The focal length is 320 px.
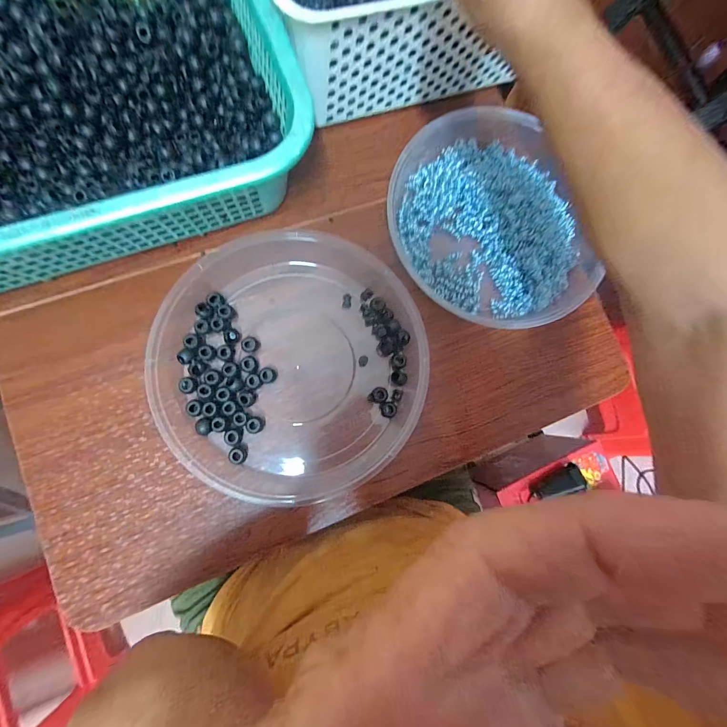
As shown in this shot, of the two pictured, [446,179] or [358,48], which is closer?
[358,48]

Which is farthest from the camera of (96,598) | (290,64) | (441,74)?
(441,74)

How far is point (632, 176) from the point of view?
170 mm

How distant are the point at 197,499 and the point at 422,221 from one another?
1.129 feet

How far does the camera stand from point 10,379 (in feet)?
0.911

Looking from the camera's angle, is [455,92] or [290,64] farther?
[455,92]

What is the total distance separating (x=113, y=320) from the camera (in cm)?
30.0

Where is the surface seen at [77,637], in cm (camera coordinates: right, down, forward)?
(-54.8, 52.5, 61.8)

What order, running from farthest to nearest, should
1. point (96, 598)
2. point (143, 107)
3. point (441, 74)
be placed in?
point (441, 74) > point (143, 107) > point (96, 598)

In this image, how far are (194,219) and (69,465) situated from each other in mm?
241

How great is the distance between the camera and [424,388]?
0.936ft

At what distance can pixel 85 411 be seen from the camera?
0.285 metres

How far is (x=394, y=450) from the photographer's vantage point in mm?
276

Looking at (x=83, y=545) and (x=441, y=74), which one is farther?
(x=441, y=74)

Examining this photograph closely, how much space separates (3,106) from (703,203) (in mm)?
514

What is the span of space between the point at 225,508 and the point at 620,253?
347 mm

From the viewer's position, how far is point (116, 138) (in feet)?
0.983

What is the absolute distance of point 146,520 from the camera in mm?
279

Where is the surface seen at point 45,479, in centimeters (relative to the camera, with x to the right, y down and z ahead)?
(-27.2, 10.0, 27.5)

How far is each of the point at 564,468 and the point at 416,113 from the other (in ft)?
1.749

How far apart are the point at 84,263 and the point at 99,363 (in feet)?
0.292

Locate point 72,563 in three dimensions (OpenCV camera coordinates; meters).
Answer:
(-0.244, 0.168, 0.270)

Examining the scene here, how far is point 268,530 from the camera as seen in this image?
0.954ft
